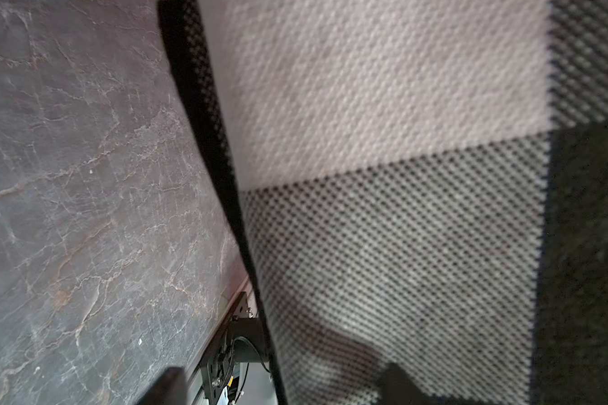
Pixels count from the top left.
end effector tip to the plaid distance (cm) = 8.4
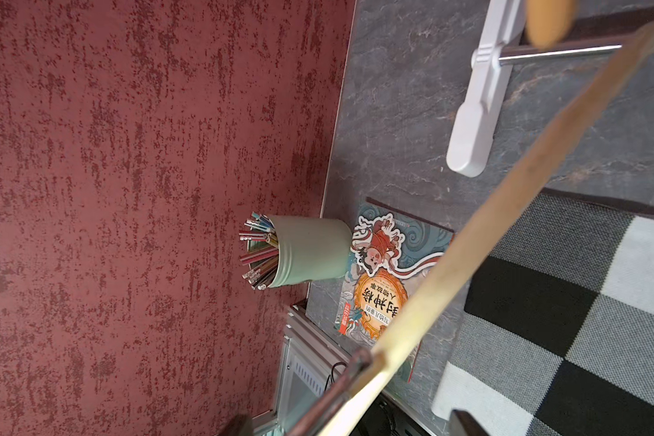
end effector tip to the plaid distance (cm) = 32.9
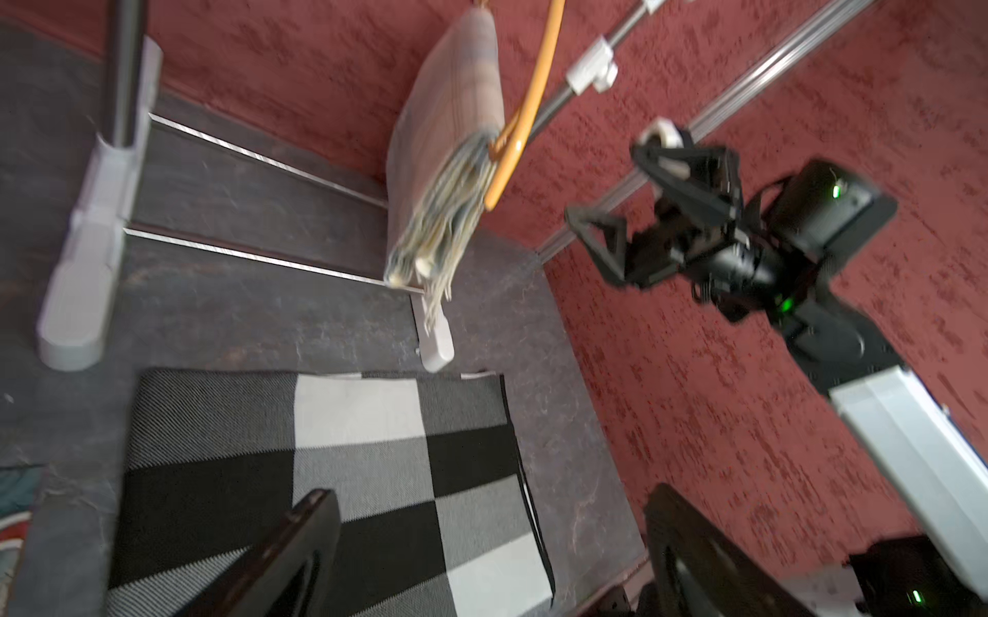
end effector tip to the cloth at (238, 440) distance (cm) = 34.9
